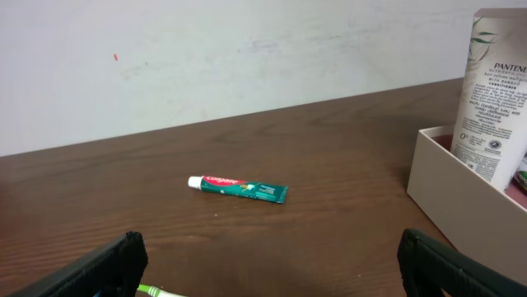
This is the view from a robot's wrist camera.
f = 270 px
Gripper needs to go left or right to reach the white tube located at column 489, row 140?
=> Right.
What is the forward (approach-axis) distance from the jaw tips to the white tube located at column 489, row 140?
=> 130 millimeters.
